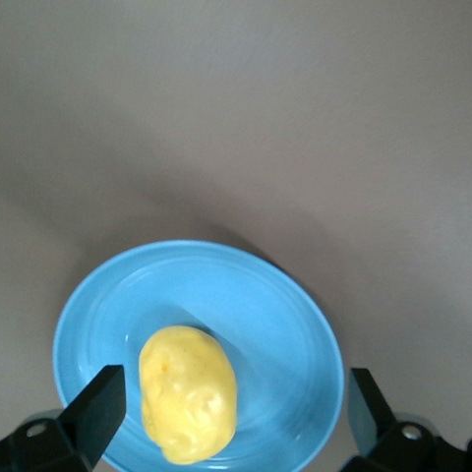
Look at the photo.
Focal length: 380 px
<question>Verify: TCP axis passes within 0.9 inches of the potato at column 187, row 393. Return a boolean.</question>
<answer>false</answer>
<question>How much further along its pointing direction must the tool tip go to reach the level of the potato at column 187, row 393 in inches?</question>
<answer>about 2.2 inches</answer>
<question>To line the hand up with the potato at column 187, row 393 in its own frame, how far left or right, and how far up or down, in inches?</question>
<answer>1.4 inches left / 1.5 inches down</answer>
